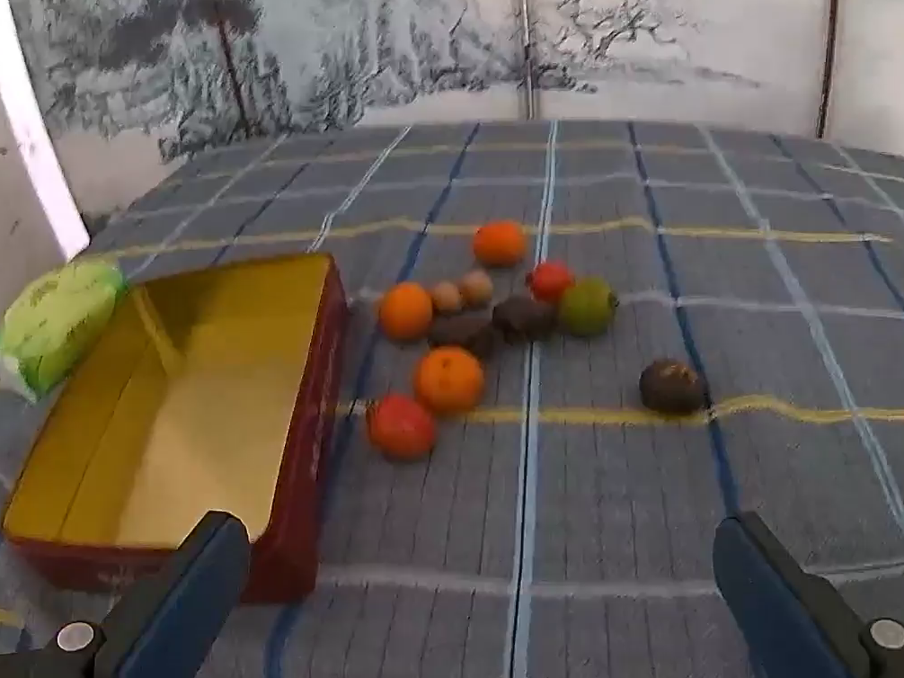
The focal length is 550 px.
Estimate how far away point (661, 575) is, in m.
0.251
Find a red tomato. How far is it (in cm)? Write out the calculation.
Position in the image: (402, 429)
Endpoints: (367, 427), (435, 427)
Size in the image = 435 − 367 = 68 px
True size ≈ 4.0 cm
Depth = focal length × true size ÷ size in the image = 550 × 4.0 ÷ 68 = 32.4 cm
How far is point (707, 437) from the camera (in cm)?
33.0
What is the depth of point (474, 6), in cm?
71.8
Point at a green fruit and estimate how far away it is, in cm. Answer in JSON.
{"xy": [586, 307], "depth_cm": 38.6}
